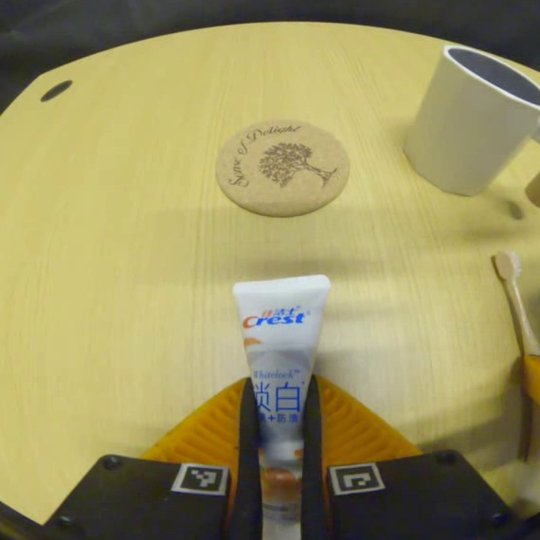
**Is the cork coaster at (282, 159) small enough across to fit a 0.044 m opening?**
no

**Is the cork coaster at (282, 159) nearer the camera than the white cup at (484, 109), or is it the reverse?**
the white cup

